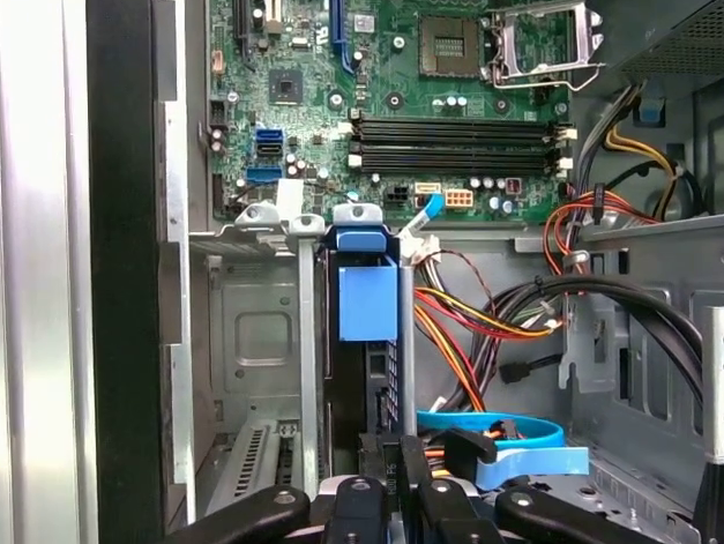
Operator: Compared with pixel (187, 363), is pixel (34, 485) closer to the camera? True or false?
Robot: False.
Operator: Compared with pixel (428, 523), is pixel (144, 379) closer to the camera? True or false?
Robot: False.
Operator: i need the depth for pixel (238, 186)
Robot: 29.0 centimeters.
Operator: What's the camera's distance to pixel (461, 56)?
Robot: 31.2 centimeters.
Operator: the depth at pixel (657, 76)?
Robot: 30.4 centimeters.
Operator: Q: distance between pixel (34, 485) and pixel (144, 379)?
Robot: 24.2 centimeters.
